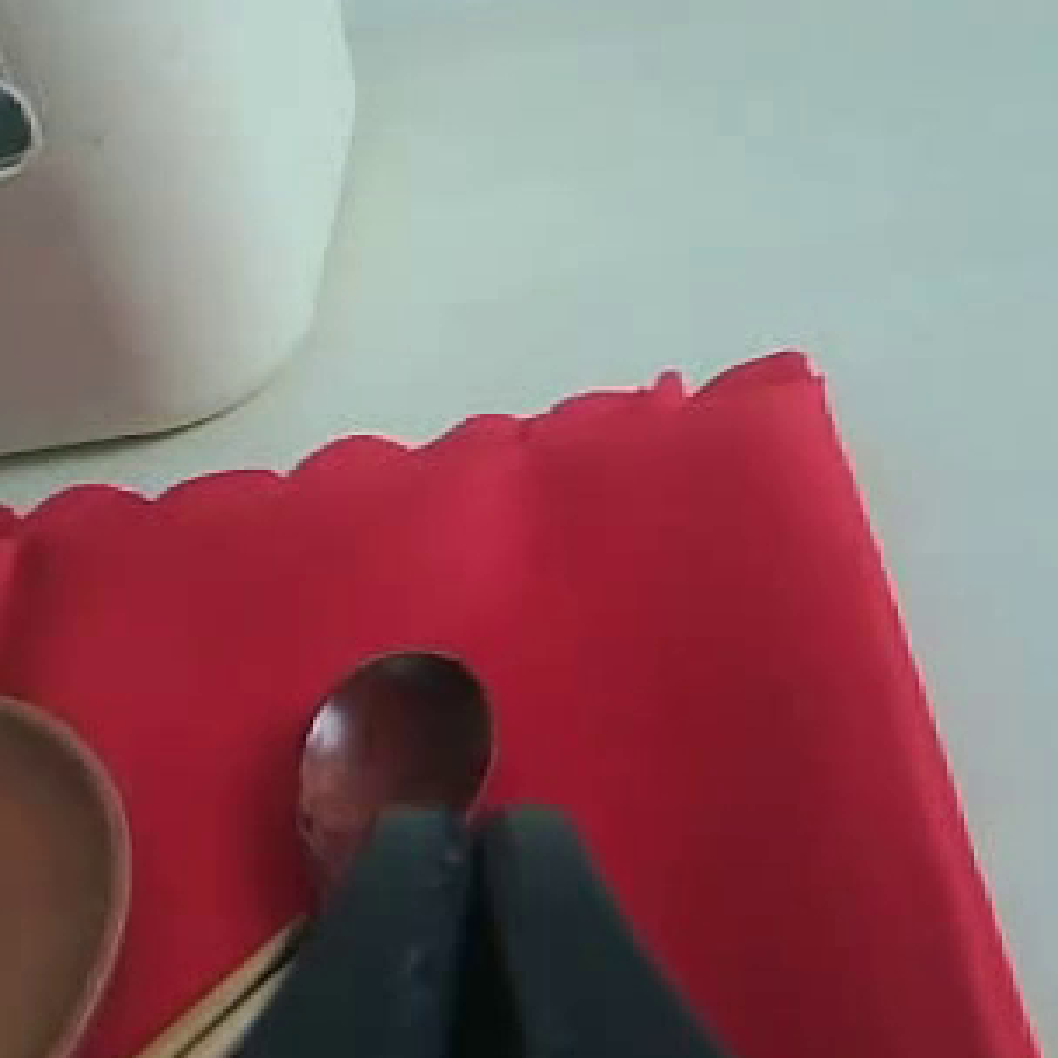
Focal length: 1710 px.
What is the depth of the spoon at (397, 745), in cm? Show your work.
Actual size ≈ 4.3 cm
Edges: (301, 801), (485, 695)
Size in pixels = sqrt((485 - 301)^2 + (801 - 695)^2) = 212 px
Depth = focal length * actual size / size in pixels = 1710 * 4.3 / 212 = 34.7 cm
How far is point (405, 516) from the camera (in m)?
0.424
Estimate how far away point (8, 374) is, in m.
0.475
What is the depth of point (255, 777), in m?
0.367
